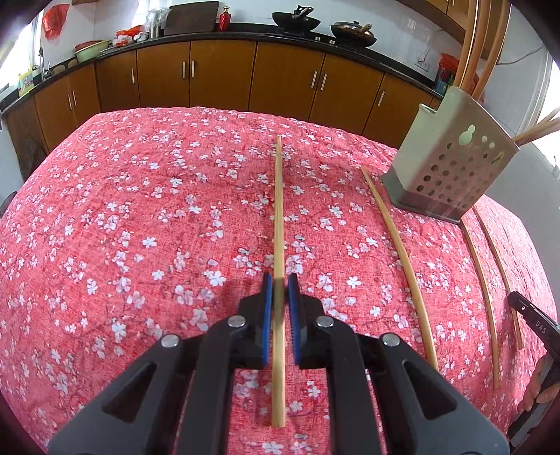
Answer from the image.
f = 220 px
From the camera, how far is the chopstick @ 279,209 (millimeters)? Around 163mm
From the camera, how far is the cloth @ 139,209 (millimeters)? Around 145mm
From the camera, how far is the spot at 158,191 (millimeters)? Around 159mm
